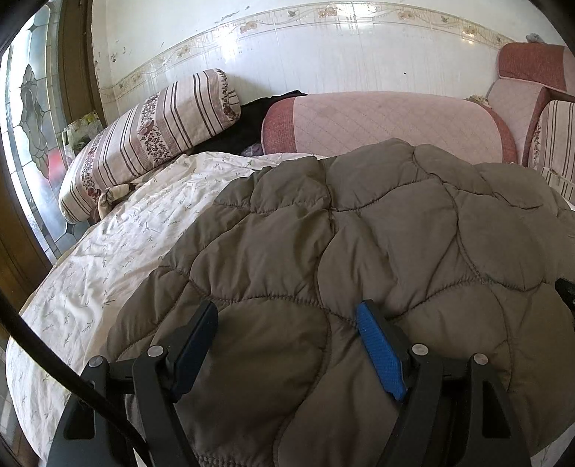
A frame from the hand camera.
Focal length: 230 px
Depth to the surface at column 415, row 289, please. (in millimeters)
97 mm or so.

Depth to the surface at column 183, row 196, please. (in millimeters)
513 mm or so.

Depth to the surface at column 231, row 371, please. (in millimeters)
88 mm or so.

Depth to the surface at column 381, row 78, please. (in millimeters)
650 mm or so.

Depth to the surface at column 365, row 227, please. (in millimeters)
147 mm or so.

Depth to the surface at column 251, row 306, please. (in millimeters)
119 mm or so.

